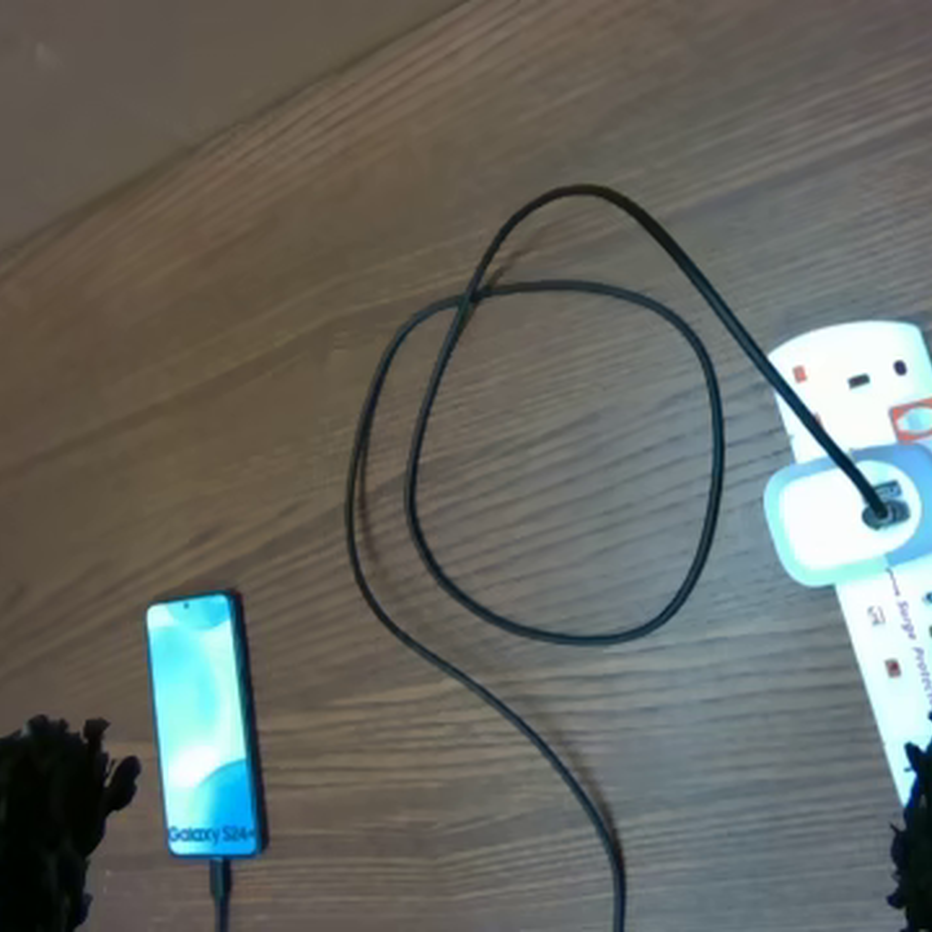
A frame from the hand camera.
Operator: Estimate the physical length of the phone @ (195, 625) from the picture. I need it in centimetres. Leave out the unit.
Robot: 15.7
